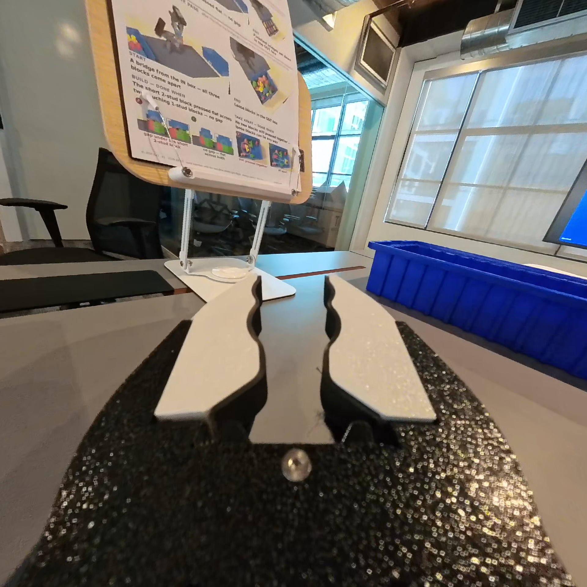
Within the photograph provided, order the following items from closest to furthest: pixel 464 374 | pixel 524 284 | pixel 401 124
pixel 464 374, pixel 524 284, pixel 401 124

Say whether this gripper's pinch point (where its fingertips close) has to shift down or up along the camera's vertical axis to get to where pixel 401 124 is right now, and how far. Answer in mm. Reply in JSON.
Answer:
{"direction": "up", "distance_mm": 2677}

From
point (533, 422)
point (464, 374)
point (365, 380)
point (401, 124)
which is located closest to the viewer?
point (365, 380)

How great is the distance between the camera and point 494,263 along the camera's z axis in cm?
56.4

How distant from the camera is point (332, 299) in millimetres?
106

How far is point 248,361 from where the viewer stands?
7.7 cm

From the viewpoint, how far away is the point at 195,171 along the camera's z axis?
12.62 inches

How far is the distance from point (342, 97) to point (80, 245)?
4633mm

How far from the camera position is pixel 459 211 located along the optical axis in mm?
3597

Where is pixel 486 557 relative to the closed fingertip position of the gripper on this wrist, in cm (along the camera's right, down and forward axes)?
(3.0, 5.1, -10.5)

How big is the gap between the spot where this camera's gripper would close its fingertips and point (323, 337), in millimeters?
189

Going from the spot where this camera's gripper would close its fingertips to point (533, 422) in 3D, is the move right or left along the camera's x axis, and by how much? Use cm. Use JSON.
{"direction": "right", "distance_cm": 22.7}

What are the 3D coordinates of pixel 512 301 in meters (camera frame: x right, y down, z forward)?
(0.317, 0.011, 0.357)

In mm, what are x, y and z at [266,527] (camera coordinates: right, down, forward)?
(-5, 40, 42)

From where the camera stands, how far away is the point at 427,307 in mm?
444

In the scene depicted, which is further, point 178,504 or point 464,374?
point 464,374

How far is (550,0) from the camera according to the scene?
6.978 feet

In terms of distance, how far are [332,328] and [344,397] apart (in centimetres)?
3.5

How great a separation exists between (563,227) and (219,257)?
8.983ft

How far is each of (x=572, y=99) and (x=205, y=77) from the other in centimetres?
442.3

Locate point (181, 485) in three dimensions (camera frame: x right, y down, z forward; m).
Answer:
(-0.021, 0.036, 0.047)

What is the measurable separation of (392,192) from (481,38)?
189.1 centimetres

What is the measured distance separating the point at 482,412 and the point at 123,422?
0.090m

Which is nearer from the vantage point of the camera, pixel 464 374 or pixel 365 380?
pixel 365 380

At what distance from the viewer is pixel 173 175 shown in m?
0.313

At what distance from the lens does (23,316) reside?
254 mm
